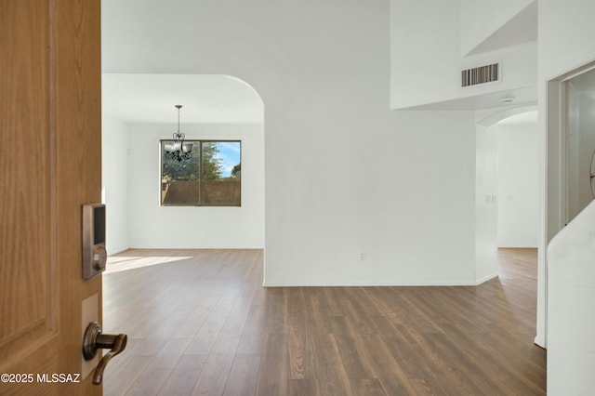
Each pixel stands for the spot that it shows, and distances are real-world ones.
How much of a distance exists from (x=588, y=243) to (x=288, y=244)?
4.00 m

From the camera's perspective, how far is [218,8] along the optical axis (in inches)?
213

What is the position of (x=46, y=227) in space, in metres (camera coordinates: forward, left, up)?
(0.63, 0.42, -0.05)

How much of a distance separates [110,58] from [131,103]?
205cm

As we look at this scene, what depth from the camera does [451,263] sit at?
224 inches

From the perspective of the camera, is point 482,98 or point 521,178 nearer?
point 482,98

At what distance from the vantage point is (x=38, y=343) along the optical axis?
0.61 meters

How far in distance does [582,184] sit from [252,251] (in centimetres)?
687

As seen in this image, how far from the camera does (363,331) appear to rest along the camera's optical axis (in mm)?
3705

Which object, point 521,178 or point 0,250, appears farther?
point 521,178

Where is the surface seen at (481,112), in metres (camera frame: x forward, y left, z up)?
(5.59, -2.71, 1.26)

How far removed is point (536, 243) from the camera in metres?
9.29

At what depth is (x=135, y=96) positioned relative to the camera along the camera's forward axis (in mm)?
6695

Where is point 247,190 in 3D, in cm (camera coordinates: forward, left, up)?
(946, 124, 20)

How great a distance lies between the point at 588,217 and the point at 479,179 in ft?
13.6

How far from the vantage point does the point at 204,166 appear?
952 centimetres

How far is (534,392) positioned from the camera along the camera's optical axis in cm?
255

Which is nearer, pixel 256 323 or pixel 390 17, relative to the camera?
pixel 256 323

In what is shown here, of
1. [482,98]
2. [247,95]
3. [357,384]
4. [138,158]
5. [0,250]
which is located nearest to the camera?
[0,250]

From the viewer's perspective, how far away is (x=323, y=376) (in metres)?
2.78

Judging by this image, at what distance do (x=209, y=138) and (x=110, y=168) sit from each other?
240cm

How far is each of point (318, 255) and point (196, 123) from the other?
17.8 feet

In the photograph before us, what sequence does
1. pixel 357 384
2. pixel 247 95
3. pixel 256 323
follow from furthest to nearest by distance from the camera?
pixel 247 95
pixel 256 323
pixel 357 384
